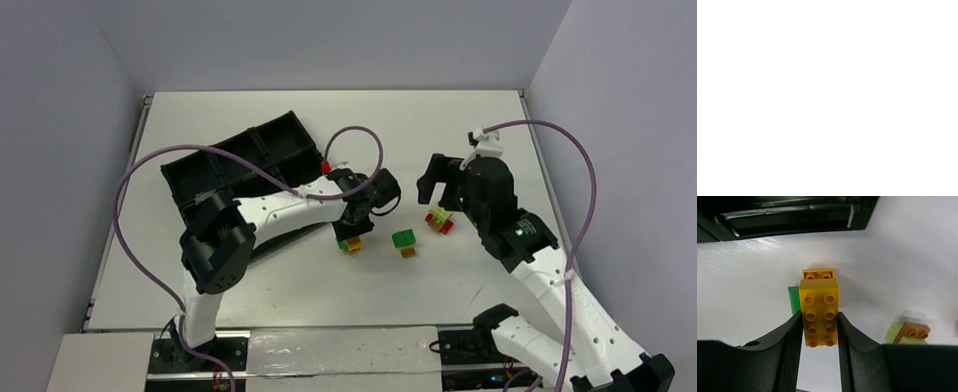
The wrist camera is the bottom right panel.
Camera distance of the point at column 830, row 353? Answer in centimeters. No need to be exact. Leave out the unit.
24
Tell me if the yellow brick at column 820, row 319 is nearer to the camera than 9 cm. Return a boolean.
false
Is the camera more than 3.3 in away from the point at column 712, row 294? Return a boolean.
true
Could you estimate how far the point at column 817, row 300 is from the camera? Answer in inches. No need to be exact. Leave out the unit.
5
